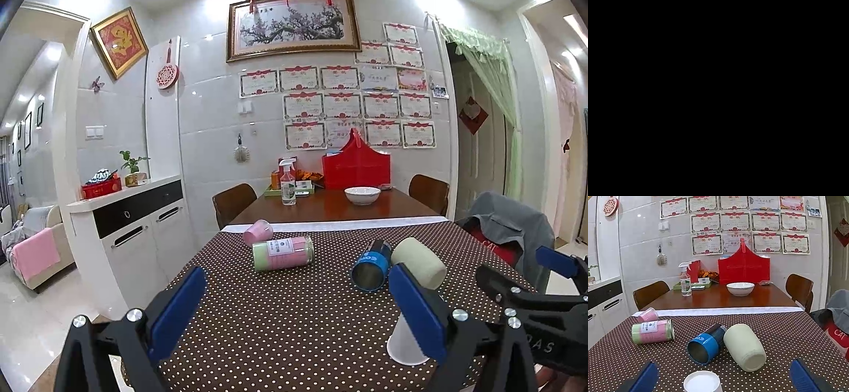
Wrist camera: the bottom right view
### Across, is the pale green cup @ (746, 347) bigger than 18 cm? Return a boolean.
False

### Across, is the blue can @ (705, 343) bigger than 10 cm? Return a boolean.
False

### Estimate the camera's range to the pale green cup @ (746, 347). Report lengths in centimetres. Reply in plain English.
From the lens, the pale green cup @ (746, 347) is about 34.4 cm away.

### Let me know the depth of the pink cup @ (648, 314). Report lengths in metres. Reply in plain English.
The pink cup @ (648, 314) is at a depth of 0.607 m.

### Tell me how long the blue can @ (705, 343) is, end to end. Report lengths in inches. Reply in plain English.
Based on the photo, the length of the blue can @ (705, 343) is estimated at 4.3 in.

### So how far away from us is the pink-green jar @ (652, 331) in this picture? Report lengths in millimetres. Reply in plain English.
The pink-green jar @ (652, 331) is at a depth of 468 mm.

